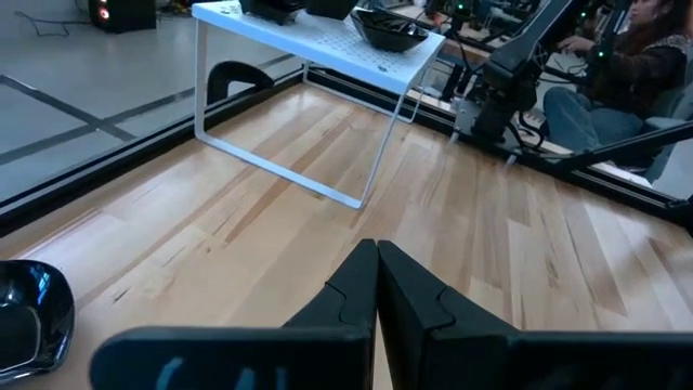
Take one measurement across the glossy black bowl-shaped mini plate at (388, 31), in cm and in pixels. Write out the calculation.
True size ≈ 7.7 cm
Edges: (352, 19), (418, 44)
Size in pixels = √((418 − 352)² + (44 − 19)²) = 71 px
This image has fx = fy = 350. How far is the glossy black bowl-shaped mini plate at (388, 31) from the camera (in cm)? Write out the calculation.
Depth = focal length × true size / size in pixels = 350 × 7.7 / 71 = 38.0 cm
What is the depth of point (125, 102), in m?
2.018
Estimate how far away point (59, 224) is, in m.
0.287
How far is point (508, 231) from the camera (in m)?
0.448
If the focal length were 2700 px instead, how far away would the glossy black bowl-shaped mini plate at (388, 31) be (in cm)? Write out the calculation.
Depth = focal length × true size / size in pixels = 2700 × 7.7 / 71 = 292.8 cm
